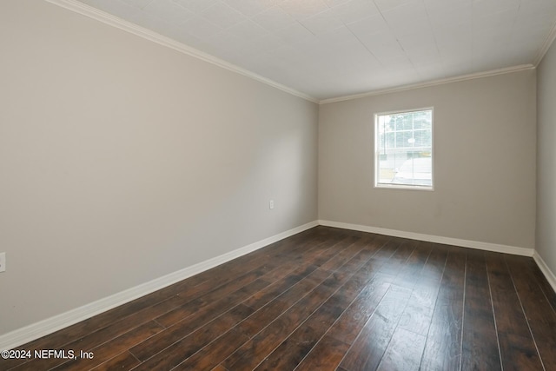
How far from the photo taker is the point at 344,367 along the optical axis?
1.53m

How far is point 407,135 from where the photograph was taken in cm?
431

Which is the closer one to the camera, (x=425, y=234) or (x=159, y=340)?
(x=159, y=340)

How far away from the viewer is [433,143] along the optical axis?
13.0ft

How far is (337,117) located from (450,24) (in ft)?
8.53

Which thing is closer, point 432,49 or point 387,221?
point 432,49

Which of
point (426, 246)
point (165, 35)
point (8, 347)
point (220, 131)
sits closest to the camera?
point (8, 347)

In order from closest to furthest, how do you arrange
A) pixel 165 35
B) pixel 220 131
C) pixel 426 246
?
1. pixel 165 35
2. pixel 220 131
3. pixel 426 246

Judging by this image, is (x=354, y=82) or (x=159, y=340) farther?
(x=354, y=82)

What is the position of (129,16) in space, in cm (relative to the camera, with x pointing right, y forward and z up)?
(-122, 219, 139)

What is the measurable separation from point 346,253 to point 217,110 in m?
2.44

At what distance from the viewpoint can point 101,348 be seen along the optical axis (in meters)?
1.70

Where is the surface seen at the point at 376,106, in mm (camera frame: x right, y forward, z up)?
(1662, 4480, 1333)

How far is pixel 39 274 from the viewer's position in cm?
187

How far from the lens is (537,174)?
327 cm

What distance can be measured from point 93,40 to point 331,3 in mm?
1880

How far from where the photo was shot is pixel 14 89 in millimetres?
1737

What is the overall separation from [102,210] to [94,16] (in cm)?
154

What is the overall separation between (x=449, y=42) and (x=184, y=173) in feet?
9.83

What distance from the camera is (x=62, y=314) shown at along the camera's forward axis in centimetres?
196

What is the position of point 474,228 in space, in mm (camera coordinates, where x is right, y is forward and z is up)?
(2764, 3734, -598)

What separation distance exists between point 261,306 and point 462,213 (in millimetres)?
3268

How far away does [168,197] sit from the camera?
2.63 m
